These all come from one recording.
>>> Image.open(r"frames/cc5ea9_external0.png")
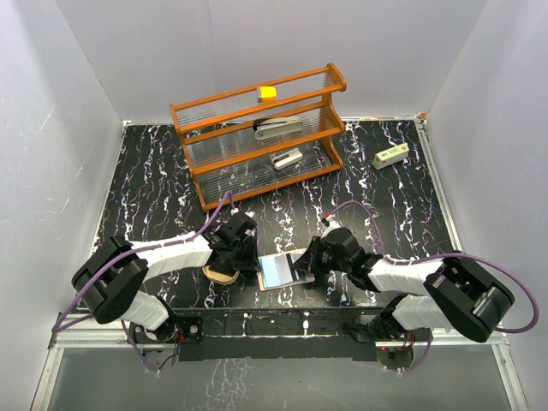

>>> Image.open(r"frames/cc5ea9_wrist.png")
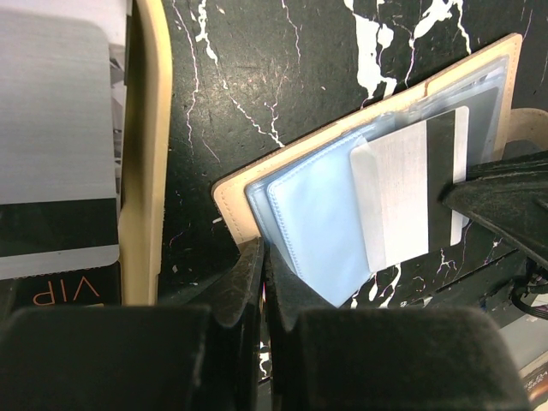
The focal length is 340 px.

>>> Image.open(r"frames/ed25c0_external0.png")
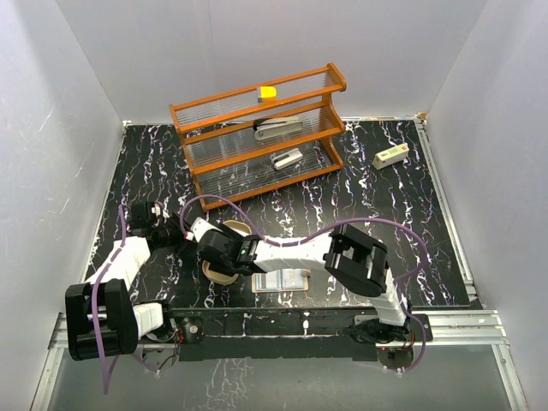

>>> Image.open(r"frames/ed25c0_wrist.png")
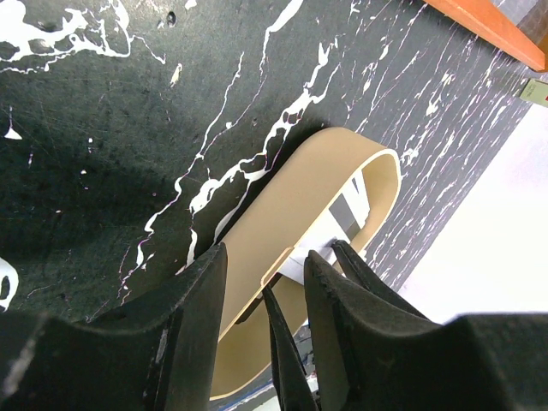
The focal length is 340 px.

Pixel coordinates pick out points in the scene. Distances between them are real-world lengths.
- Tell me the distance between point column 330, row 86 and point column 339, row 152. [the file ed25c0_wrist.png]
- 4.0 cm
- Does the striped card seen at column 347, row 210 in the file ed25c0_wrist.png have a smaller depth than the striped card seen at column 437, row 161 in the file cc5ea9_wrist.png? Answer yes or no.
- no
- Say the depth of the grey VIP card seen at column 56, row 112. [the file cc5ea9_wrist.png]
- 6.2 cm
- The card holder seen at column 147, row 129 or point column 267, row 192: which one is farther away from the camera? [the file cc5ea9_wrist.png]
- point column 267, row 192
